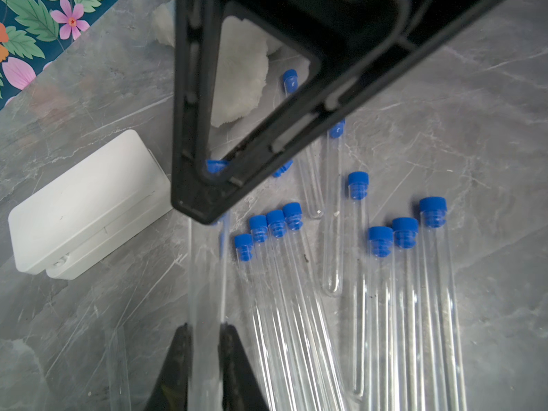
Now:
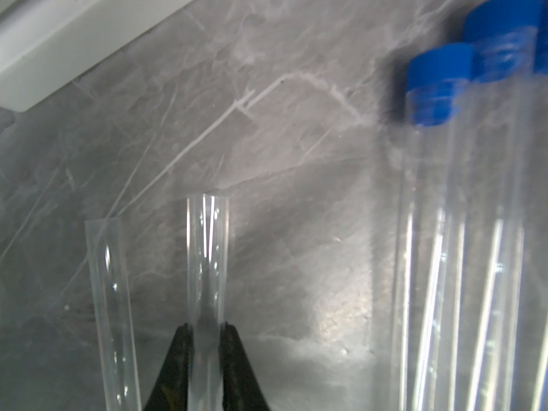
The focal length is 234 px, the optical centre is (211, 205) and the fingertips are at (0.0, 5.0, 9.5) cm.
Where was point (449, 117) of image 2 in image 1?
[250, 257]
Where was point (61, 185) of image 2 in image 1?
[91, 315]
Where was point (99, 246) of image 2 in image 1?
[111, 347]
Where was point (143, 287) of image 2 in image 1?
[135, 367]
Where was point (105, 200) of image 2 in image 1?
[114, 319]
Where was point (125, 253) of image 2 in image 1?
[125, 348]
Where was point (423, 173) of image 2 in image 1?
[252, 279]
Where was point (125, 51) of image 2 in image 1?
[125, 244]
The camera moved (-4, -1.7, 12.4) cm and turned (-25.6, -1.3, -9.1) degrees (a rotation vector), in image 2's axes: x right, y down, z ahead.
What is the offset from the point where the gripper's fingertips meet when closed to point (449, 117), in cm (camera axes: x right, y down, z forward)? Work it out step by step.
Match in image 1: (250, 257)
Lens distortion: small
Corrected for the turn = (250, 257) rotated by (25.6, 1.3, 9.1) degrees = (255, 157)
Parallax in x = 255 - 449 = -194 px
Pixels from centre = 255 - 211 = 44 px
Depth = (focal length * move right - pixels from centre * move ahead) / parallax = (234 * (-4) - 44 * 12.4) / (-194) = (-936 - 545.6) / (-194) = -1481.6 / (-194) = 7.6 cm
Right of the camera: about 7.8 cm
Down from the camera: about -2.7 cm
From the fingertips = (right, down, depth) - fingertips = (7.8, -2.7, 7.6) - (0.0, 5.0, 9.5) = (7.8, -7.7, -1.9) cm
Would the fingertips close on that exact spot? no
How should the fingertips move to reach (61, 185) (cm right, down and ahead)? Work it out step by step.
Match in image 1: (91, 315)
Lens distortion: small
Corrected for the turn = (91, 315) rotated by (25.6, 1.3, 9.1) degrees = (100, 186)
Parallax in x = 100 - 61 = 39 px
Pixels from centre = 100 - 211 = -111 px
Depth = (focal length * move right - pixels from centre * move ahead) / parallax = (234 * (-4) - (-111) * 12.4) / 39 = (-936 - (-1376.4)) / 39 = 440.4 / 39 = 11.3 cm
Right of the camera = (x - centre x) * depth / focal length = (61 - 211) * 11.3 / 234 = -7.2 cm
Down from the camera = (y - centre y) * depth / focal length = (185 - 205) * 11.3 / 234 = -1.0 cm
From the fingertips = (right, down, depth) - fingertips = (-7.2, -1.0, 11.3) - (0.0, 5.0, 9.5) = (-7.2, -6.0, 1.8) cm
Would the fingertips close on that exact spot? no
